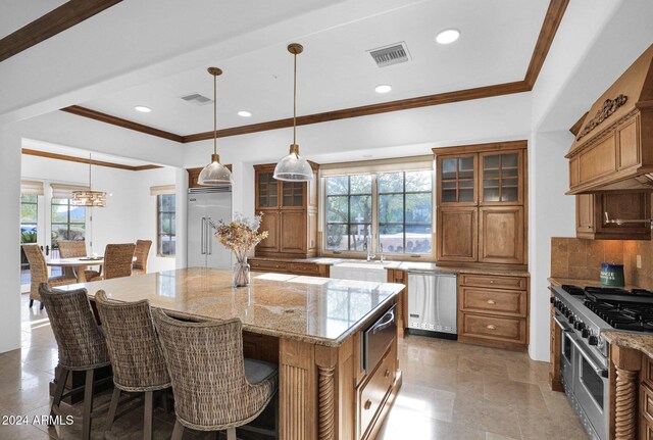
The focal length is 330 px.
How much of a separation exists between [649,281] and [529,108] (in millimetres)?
1943

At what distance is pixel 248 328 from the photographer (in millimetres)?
1712

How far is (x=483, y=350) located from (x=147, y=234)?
7.55m

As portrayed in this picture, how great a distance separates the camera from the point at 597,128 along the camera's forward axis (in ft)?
7.29

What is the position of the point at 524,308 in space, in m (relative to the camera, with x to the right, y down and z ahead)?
(2.22, 0.99, 3.65)

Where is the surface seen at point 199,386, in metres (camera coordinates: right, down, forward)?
(-0.60, 0.79, 1.55)

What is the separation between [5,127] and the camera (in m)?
3.56

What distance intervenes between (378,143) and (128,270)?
15.4 feet

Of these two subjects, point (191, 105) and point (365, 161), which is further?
point (365, 161)

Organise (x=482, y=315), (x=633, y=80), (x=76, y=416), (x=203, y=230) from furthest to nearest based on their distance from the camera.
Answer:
(x=203, y=230) → (x=482, y=315) → (x=76, y=416) → (x=633, y=80)

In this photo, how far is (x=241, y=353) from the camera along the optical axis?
1.57 metres

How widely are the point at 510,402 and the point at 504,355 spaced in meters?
1.04

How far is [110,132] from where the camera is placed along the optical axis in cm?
464

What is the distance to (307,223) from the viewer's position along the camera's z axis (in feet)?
16.8

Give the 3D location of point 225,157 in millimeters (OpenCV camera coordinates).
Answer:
(-1653, -1024, 5371)

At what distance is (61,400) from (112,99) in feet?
10.6

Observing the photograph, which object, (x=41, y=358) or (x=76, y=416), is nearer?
(x=76, y=416)

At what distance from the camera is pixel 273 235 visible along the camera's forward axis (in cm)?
534

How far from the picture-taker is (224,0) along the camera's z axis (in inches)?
73.0

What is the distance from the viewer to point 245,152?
5199 mm

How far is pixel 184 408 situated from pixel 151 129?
4.70 m

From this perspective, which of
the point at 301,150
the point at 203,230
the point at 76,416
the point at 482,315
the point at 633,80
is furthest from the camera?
the point at 203,230

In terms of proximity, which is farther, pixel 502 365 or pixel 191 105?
pixel 191 105
